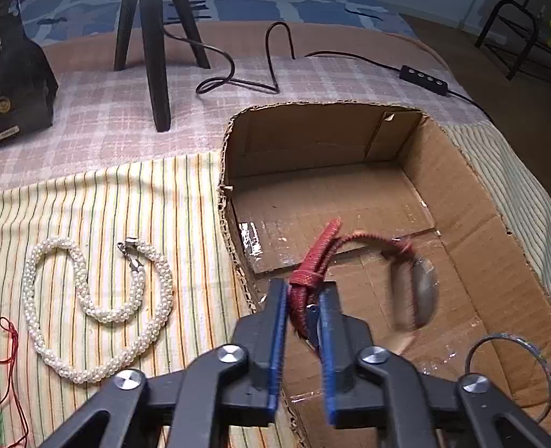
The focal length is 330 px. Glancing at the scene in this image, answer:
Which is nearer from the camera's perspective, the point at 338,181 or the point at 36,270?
the point at 36,270

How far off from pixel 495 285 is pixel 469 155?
0.17 metres

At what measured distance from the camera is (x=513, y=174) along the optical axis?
30.9cm

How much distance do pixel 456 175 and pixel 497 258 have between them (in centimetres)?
7.1

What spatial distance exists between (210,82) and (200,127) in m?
0.07

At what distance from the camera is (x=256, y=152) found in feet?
0.76

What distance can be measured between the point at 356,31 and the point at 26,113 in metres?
0.47

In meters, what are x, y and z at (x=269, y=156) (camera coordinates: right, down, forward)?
(-0.004, -0.049, 0.241)

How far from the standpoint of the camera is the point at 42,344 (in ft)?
0.54

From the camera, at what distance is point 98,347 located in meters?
0.17

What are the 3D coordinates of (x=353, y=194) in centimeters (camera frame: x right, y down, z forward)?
(6.1, -2.3, 25.5)

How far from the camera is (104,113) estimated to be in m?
0.28

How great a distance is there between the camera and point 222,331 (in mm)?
192

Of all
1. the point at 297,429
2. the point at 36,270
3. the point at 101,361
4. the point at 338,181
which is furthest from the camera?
the point at 338,181

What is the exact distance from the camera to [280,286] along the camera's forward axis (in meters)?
0.12

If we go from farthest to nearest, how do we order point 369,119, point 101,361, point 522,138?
point 522,138, point 369,119, point 101,361

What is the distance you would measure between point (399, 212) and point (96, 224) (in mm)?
232

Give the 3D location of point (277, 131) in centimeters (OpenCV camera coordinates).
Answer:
(0.1, -6.4, 22.5)

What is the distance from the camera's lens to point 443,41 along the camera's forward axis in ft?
4.53

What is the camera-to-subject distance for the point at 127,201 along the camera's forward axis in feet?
0.75

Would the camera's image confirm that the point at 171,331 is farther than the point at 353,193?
No

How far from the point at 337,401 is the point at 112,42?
1.509 feet

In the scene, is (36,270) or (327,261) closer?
(327,261)
